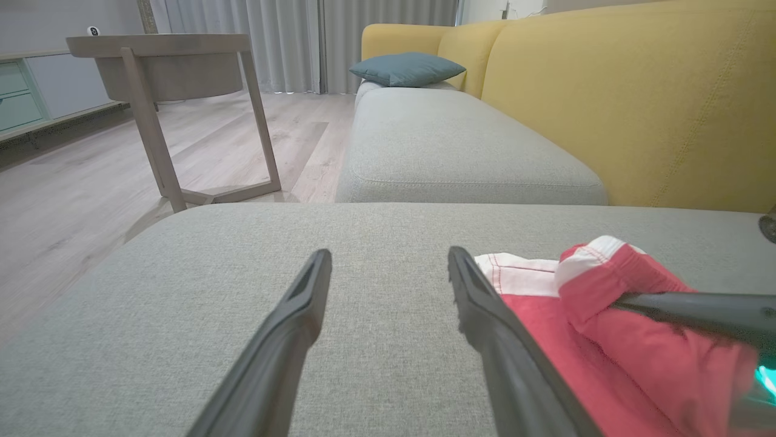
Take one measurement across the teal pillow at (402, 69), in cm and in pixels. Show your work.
True span ≈ 64.6 cm
Endpoints: (350, 69), (465, 69)
Apparent span = 465 - 350 = 115 px
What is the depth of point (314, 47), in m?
3.132
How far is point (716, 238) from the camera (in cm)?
33.6
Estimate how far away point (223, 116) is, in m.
2.312
